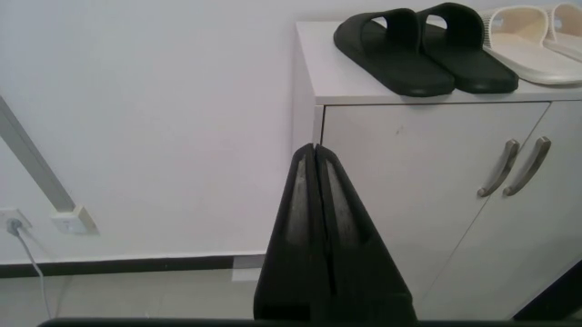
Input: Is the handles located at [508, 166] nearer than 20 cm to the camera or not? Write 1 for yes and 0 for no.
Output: 0
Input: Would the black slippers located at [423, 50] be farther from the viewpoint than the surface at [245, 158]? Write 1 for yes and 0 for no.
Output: 0
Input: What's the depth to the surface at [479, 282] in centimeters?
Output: 53.0 cm.
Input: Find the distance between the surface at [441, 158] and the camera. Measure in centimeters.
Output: 32.1 cm.
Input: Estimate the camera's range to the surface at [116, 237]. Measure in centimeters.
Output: 73.4 cm.
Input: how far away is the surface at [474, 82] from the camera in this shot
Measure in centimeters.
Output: 26.8 cm.
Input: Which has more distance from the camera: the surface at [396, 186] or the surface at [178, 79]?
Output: The surface at [178, 79].
